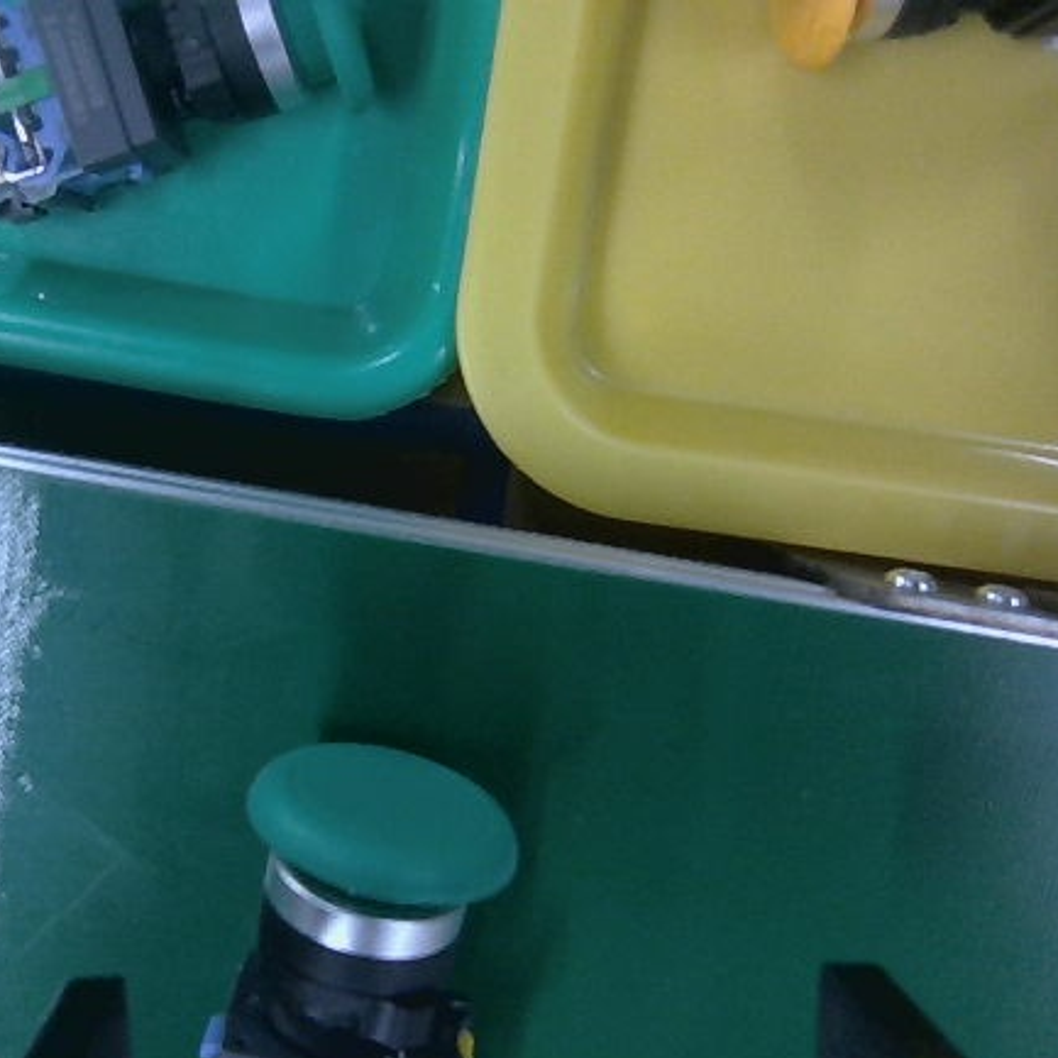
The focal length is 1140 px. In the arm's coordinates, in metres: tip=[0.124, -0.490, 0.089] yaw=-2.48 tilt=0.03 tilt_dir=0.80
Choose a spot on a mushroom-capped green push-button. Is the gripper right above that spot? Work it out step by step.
Mushroom-capped green push-button: pixel (384, 824)
Going straight down, the gripper lands at: (463, 978)
Offset right in the picture: about -0.011 m
Offset up in the picture: about 0.024 m
Picture right, in the arm's axes = (cos(yaw), sin(yaw)) = (cos(-2.48), sin(-2.48)) = (-0.789, -0.614)
Picture up, in the arm's axes = (-sin(yaw), cos(yaw)) = (0.614, -0.789)
Move = offset right * picture right + offset up * picture up = -0.011 * (-0.789, -0.614) + 0.024 * (0.614, -0.789) = (0.023, -0.012) m
New position = tip + move = (0.124, -0.490) + (0.023, -0.012) = (0.147, -0.502) m
Distance to move = sqrt(0.023^2 + (-0.012)^2) = 0.026 m
Lined up (within 0.02 m)? 0.026 >= 0.02, so no
